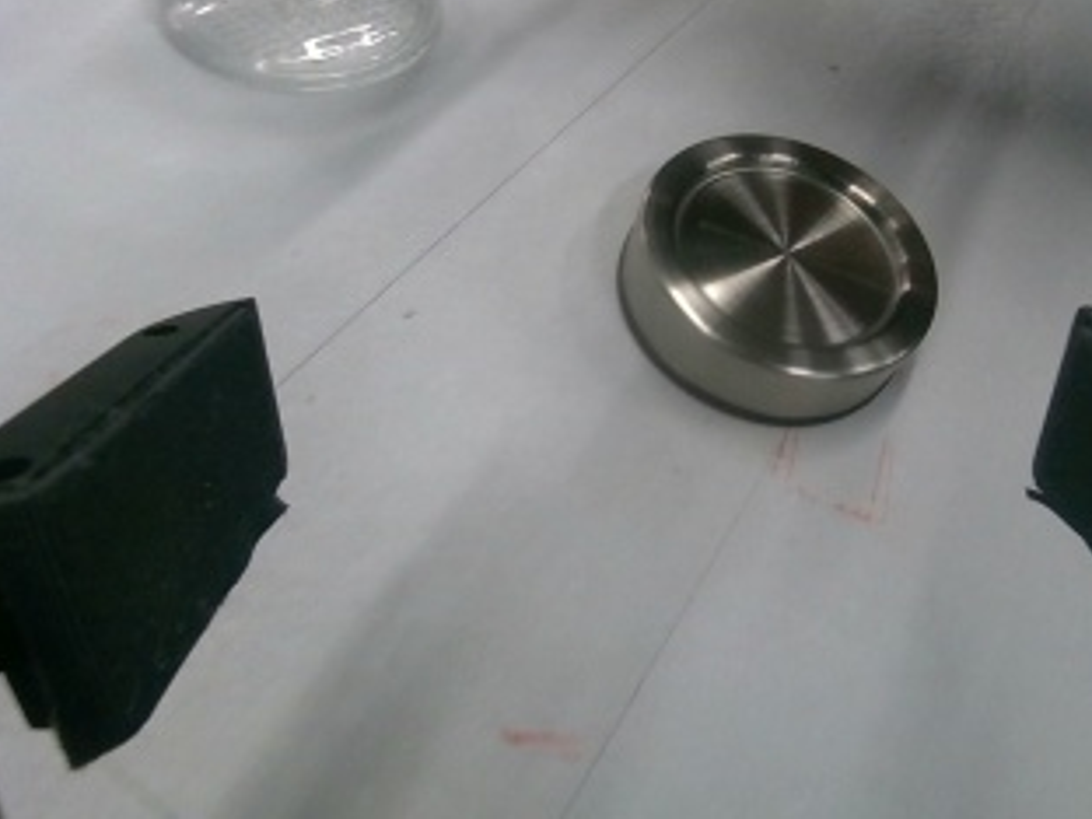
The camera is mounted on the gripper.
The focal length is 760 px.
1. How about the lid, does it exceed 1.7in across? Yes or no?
yes
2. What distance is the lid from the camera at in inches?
6.8in
